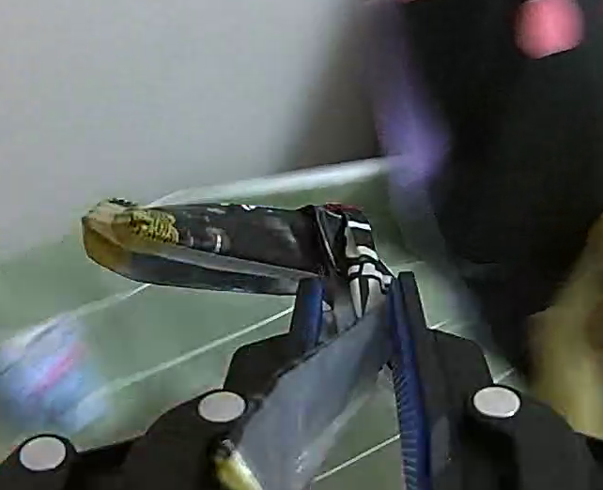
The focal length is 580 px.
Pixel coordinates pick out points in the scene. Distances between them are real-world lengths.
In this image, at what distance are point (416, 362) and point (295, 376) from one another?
0.064 feet

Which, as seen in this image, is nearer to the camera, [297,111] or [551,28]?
[551,28]

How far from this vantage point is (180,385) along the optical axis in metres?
0.333

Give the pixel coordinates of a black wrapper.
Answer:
(224,239)

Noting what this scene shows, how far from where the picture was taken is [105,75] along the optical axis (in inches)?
11.44

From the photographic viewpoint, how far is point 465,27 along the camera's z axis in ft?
1.027

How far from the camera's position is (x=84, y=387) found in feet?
1.044

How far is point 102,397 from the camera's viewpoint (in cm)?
31.8

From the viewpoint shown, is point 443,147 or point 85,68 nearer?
point 85,68

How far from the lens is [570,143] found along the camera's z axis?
1.169ft

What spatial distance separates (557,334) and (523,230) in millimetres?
81

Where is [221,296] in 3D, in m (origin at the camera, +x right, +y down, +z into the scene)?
(-0.047, 0.030, 0.338)

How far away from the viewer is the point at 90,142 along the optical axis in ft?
1.030

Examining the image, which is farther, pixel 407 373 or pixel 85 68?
pixel 85 68

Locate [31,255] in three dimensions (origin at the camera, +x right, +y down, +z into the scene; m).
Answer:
(-0.165, 0.011, 0.327)

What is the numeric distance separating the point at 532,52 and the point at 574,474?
0.312 m

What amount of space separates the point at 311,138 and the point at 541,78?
16.9 centimetres

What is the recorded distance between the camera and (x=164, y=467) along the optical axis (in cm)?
7.0
